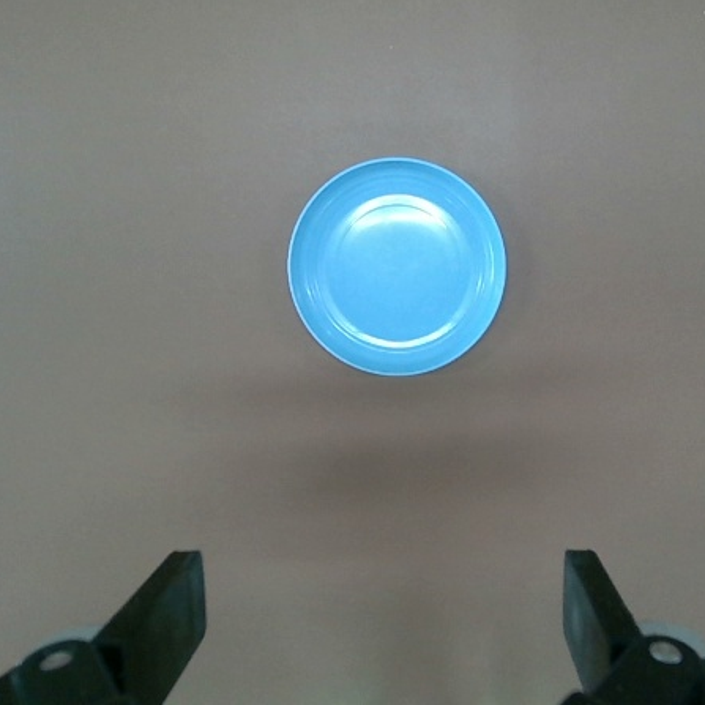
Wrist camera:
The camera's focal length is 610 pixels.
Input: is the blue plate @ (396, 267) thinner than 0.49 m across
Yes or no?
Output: yes
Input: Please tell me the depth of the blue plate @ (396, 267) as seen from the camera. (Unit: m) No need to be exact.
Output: 0.57 m
